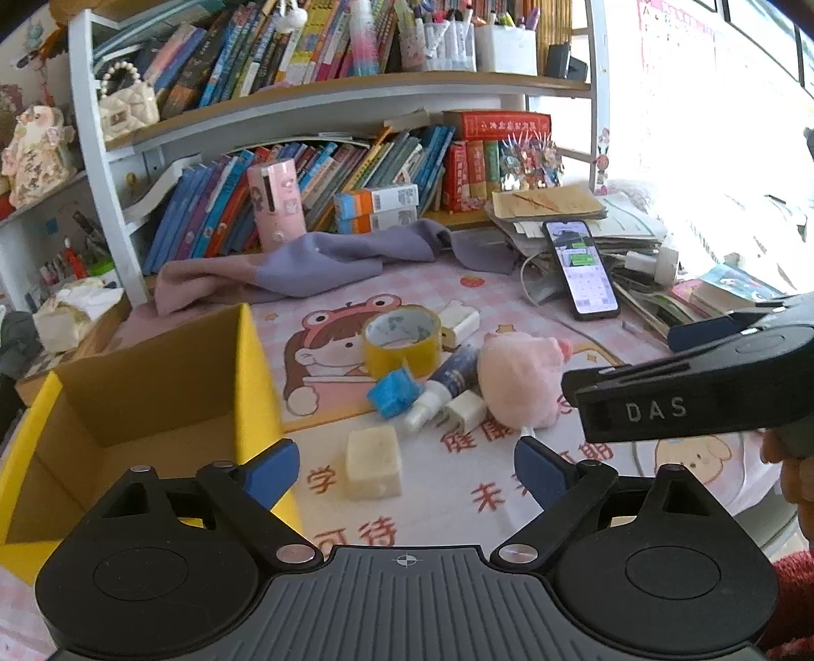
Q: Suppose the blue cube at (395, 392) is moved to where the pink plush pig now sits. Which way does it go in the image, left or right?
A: Right.
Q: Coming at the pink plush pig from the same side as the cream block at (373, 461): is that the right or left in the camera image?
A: Left.
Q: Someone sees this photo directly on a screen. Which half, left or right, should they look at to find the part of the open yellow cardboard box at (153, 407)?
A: Left.
